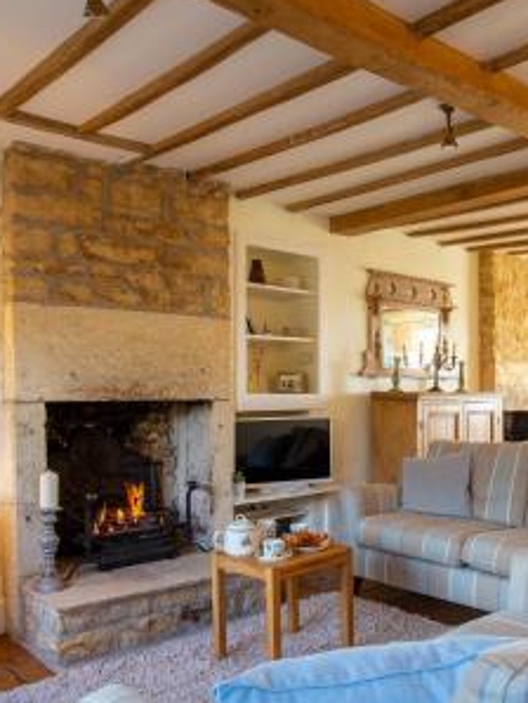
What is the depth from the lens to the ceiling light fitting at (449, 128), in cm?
313.3
